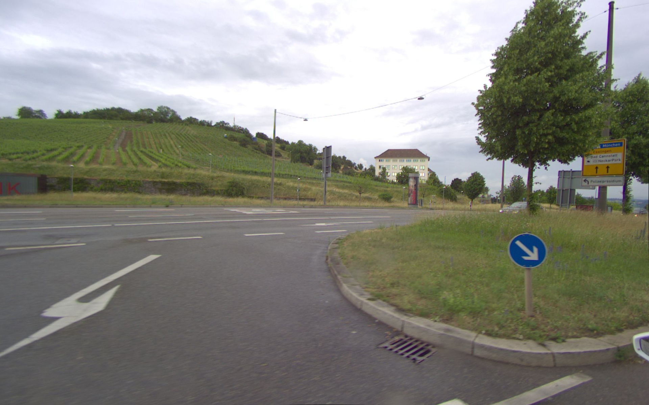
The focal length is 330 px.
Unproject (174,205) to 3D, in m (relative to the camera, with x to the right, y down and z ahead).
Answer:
(-10.23, 0.00, 22.38)

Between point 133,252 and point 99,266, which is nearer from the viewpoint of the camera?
point 99,266

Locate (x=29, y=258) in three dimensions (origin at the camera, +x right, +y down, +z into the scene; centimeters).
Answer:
(-586, 102, 656)

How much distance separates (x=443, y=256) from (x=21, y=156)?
7942 centimetres

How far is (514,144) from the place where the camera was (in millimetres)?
14555

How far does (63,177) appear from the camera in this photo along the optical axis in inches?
1884

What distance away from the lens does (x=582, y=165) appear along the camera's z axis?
1849cm

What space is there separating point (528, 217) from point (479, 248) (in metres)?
5.87

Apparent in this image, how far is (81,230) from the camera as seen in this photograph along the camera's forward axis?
1034cm

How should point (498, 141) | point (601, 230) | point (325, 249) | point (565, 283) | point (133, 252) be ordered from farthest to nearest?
point (498, 141) > point (601, 230) > point (325, 249) > point (133, 252) > point (565, 283)

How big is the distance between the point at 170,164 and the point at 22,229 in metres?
62.3

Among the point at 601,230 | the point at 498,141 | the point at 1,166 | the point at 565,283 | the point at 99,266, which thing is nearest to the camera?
the point at 565,283

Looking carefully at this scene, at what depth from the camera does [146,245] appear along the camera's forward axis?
27.3 feet

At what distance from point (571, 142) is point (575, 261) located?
811cm

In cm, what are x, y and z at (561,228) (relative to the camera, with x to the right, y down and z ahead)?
(749, 72, 1060)

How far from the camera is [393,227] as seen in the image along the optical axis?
493 inches

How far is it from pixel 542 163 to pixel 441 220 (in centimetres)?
709

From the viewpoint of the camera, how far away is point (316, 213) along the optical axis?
66.8 ft

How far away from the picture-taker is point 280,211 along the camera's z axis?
20448 mm

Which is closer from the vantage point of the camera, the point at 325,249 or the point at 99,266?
the point at 99,266

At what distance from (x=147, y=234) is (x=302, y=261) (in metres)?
5.68

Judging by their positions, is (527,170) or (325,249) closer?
(325,249)

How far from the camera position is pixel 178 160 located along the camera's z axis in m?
70.7
